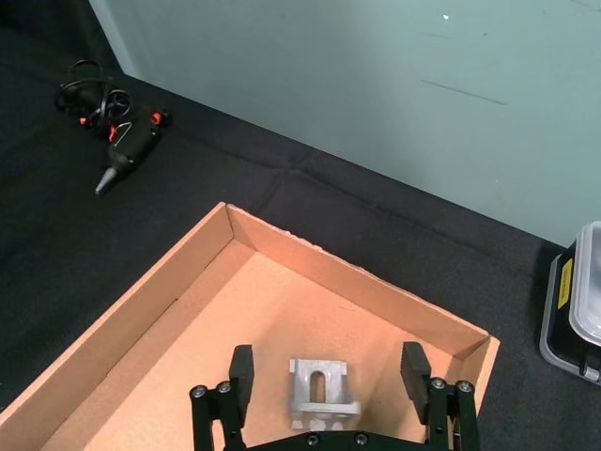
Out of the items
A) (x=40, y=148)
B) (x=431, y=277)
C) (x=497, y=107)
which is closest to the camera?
(x=431, y=277)

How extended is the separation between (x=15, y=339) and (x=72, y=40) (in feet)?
2.472

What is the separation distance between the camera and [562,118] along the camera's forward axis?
1.535ft

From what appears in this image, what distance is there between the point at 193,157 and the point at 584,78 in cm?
45.2

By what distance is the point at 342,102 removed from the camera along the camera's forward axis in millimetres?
647

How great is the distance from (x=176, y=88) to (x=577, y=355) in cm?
92.1

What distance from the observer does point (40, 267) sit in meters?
0.284

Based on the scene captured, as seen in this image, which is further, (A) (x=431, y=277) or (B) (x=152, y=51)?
(B) (x=152, y=51)

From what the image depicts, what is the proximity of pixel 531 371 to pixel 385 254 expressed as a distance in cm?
12.2

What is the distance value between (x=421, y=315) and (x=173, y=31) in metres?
0.787

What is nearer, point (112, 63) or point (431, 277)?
point (431, 277)

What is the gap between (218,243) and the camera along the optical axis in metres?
0.283

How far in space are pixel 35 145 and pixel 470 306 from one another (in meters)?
0.431

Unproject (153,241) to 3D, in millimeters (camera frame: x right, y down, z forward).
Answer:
(-119, 13, 300)

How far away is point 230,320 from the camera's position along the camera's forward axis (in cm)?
25.6

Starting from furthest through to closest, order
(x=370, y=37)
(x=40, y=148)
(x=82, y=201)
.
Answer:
(x=370, y=37) → (x=40, y=148) → (x=82, y=201)

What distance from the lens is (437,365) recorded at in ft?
0.775

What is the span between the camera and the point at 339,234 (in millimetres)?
304

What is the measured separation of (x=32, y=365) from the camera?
0.237m

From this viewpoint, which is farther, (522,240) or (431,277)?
(522,240)

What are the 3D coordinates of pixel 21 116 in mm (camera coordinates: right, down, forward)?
(-308, -122, 405)

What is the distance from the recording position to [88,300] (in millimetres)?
267

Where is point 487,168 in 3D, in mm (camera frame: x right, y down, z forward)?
(294, -90, 576)
